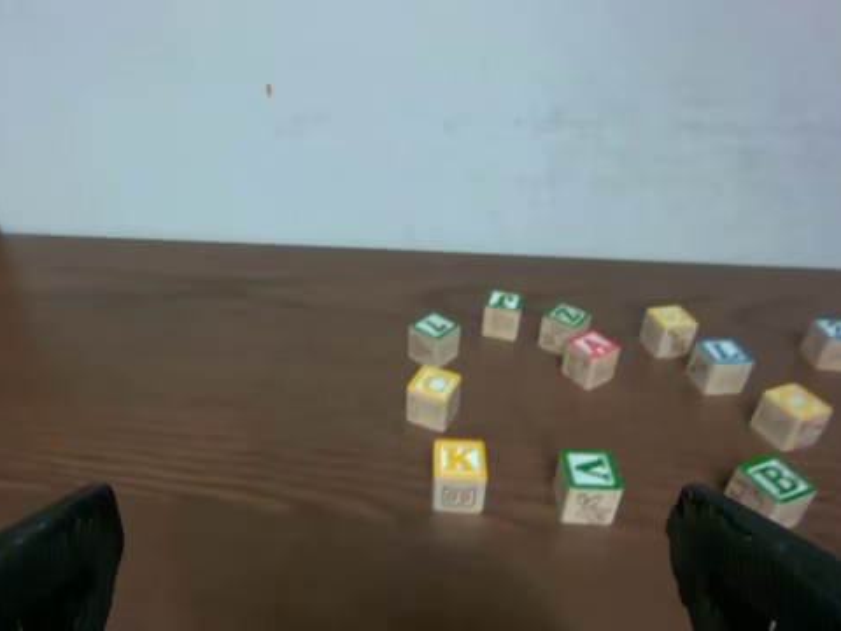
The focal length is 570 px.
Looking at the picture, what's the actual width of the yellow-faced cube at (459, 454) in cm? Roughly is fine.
3
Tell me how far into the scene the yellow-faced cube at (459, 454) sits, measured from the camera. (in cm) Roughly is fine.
34
